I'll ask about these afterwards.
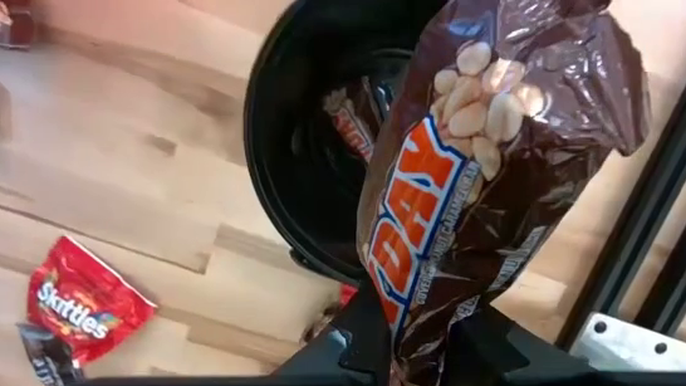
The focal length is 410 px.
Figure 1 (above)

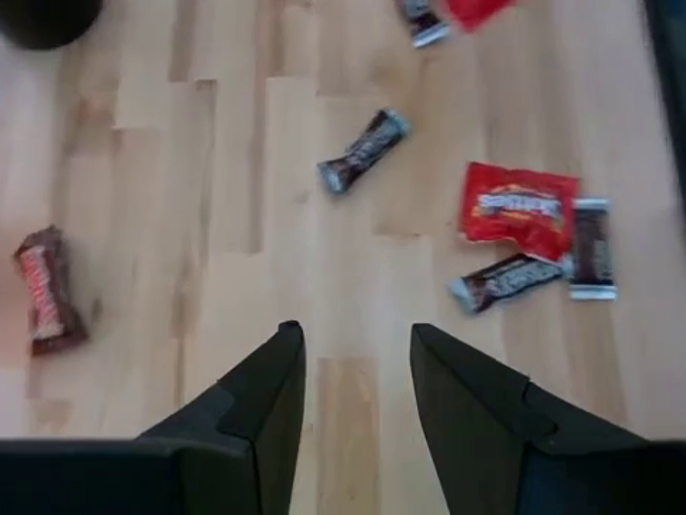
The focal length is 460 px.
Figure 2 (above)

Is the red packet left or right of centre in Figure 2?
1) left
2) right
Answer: 2) right
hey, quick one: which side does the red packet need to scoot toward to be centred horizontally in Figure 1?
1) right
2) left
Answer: 1) right
